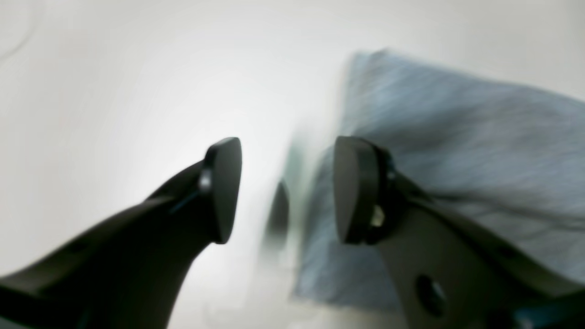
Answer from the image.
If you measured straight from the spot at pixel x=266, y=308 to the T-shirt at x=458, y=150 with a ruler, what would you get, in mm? 190 mm
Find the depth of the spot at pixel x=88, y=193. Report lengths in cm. 19.0 cm
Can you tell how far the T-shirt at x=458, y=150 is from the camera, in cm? 18.7 cm
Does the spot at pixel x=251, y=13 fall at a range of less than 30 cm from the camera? Yes
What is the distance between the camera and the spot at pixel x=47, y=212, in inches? 7.5 in
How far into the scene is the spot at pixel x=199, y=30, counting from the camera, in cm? 19.1 cm
